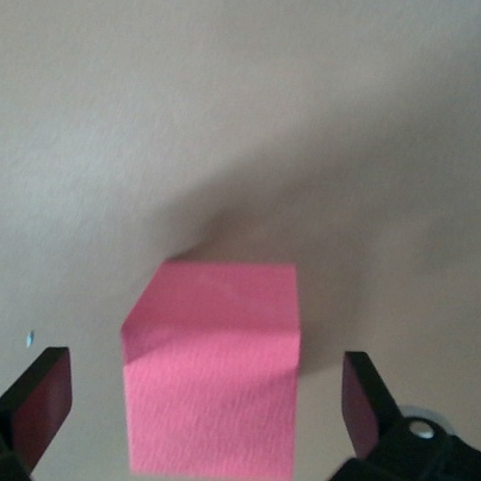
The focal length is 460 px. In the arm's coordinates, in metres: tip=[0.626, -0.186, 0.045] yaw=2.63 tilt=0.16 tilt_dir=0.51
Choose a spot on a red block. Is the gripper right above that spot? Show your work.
Red block: at (210, 380)
Going straight down, the gripper lands at: (207, 374)
Gap right in the image ≈ 0.003 m
Gap up in the image ≈ 0.004 m
Image right, in the arm's axes = (cos(yaw), sin(yaw)) = (cos(2.63), sin(2.63)) = (-0.872, 0.490)
Image up, in the arm's axes = (-sin(yaw), cos(yaw)) = (-0.490, -0.872)
Move = gap right × image right + gap up × image up = 0.003 × (-0.872, 0.490) + 0.004 × (-0.490, -0.872) = (-0.005, -0.002) m
Target = tip + move = (0.626, -0.186) + (-0.005, -0.002) = (0.621, -0.188) m
Length of the move = √((-0.005)² + (-0.002)²) = 0.005 m
Lined up (within 0.02 m)? 0.005 < 0.02, so yes
